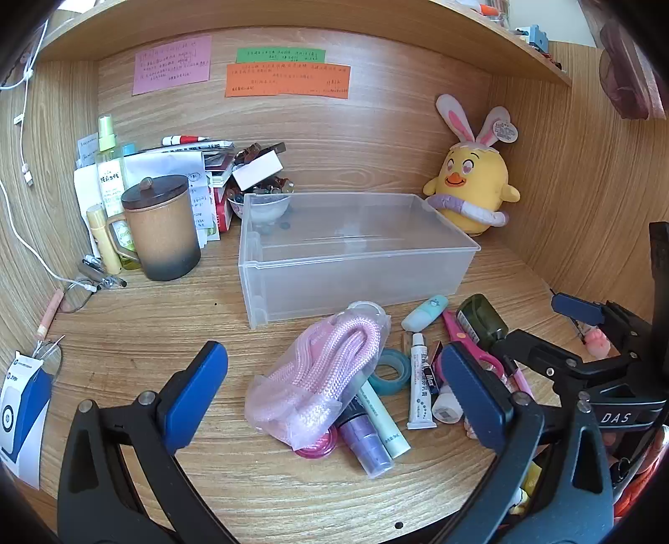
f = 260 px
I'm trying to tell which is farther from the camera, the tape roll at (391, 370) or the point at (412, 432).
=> the tape roll at (391, 370)
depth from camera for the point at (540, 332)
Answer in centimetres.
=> approx. 25.6 centimetres
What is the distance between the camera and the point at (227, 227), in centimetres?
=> approx. 36.9 centimetres
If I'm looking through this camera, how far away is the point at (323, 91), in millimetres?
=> approx. 363 millimetres
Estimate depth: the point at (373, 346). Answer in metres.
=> approx. 0.178 metres
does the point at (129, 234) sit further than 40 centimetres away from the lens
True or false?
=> false
